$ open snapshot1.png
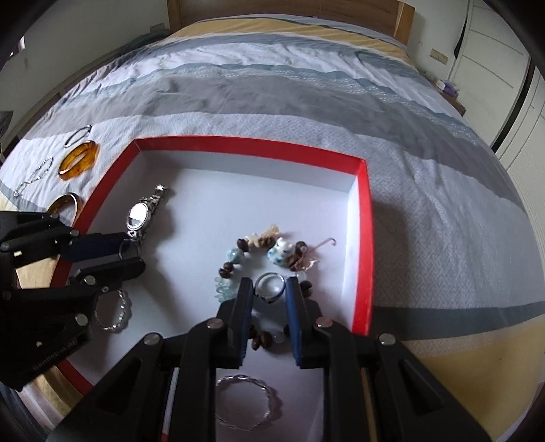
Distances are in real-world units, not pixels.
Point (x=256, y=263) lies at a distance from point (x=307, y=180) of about 8 cm.
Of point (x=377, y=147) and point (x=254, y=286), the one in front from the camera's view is point (x=254, y=286).
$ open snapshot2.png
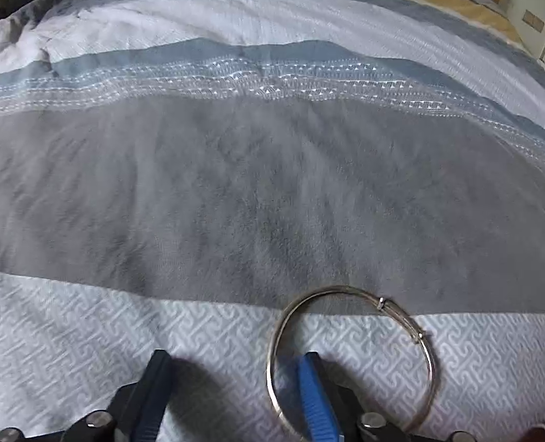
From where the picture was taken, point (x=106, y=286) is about 12 cm away.
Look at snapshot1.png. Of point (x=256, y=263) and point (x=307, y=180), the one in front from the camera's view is point (x=256, y=263).
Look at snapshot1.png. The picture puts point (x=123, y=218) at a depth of 15 cm.
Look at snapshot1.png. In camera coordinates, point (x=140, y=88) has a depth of 31 cm.
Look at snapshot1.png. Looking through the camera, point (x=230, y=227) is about 14 cm away.
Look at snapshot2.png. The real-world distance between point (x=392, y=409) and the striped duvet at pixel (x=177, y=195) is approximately 13 cm.
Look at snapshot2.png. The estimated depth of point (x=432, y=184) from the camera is 17 cm.
